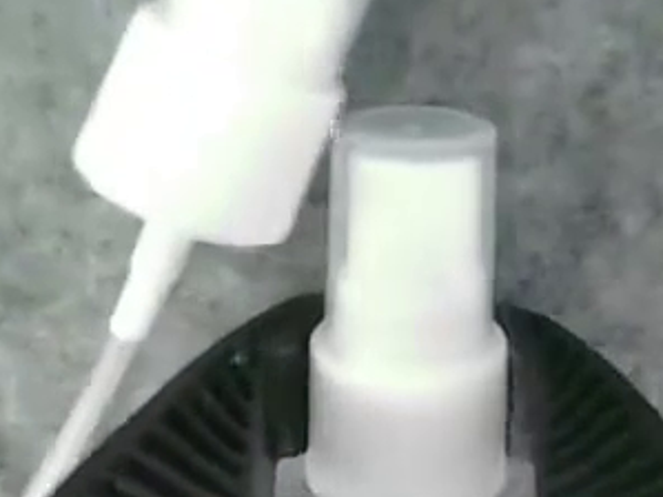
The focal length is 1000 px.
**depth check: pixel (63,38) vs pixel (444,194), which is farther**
pixel (63,38)

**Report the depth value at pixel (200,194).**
approximately 105 mm

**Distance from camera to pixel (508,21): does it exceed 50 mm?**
yes

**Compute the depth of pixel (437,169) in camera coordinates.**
approximately 97 mm

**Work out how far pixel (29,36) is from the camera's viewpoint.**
approximately 122 mm

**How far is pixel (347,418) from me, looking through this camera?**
approximately 107 mm

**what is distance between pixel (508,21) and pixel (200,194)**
approximately 42 mm

